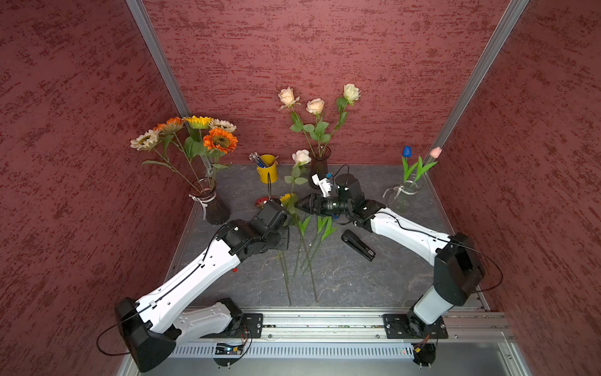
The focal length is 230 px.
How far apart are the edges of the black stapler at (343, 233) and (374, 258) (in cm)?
15.2
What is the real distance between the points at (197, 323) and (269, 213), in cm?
30.4
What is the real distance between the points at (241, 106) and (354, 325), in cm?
97.0
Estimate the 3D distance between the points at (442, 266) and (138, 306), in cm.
57.0
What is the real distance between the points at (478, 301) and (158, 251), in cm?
120.6
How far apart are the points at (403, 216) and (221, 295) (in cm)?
82.7
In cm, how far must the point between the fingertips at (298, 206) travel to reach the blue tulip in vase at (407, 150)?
47.8
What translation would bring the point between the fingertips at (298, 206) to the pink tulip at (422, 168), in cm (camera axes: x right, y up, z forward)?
49.9, 14.3, 13.7
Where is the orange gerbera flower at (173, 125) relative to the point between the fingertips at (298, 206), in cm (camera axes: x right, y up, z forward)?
-41.0, 27.0, -3.6
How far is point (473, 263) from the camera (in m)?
0.471
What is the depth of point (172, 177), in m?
0.941
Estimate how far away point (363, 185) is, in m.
1.150
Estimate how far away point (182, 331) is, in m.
0.476
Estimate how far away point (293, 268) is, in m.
0.887
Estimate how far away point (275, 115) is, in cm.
103.4
